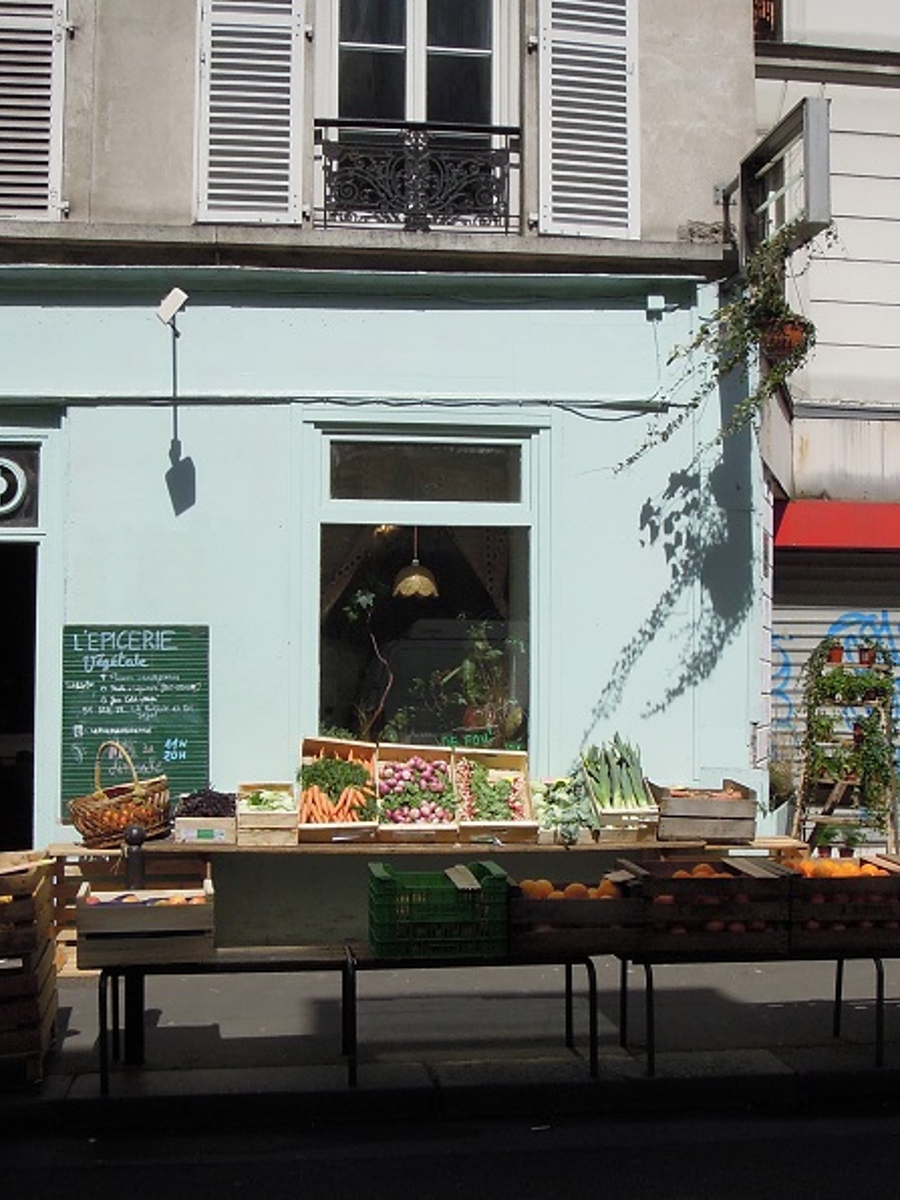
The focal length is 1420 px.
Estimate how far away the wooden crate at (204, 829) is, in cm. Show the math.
Edges: (171, 831), (237, 830)
Actual size ≈ 38.1 cm
Size in the image = √((237 − 171)² + (831 − 830)²) = 66 px
Distance from the camera = focal length × actual size / size in the image = 1420 × 38.1 / 66 = 819.7 cm
